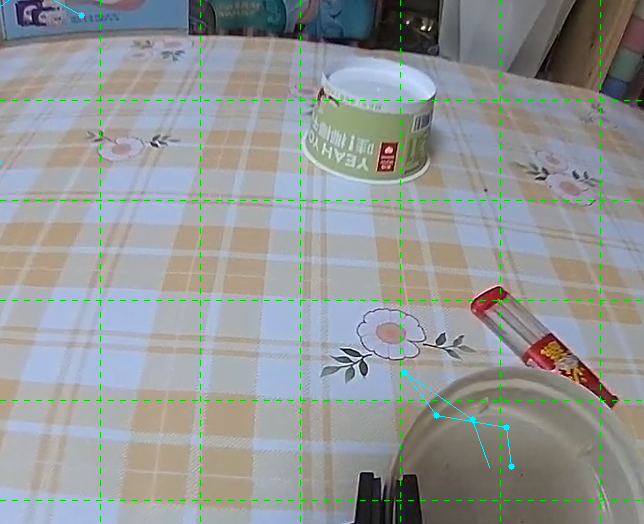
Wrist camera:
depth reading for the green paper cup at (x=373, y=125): 12.4 in
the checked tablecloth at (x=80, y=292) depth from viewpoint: 9.7 in
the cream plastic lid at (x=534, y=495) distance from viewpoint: 5.2 in
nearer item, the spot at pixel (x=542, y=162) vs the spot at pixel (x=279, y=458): the spot at pixel (x=279, y=458)
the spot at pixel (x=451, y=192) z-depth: 13.3 in
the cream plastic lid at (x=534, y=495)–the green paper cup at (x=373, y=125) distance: 9.2 in
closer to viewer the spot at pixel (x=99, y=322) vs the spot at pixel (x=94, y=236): the spot at pixel (x=99, y=322)
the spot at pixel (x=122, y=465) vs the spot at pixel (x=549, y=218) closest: the spot at pixel (x=122, y=465)
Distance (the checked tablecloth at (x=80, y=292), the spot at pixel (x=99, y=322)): 0.9 in
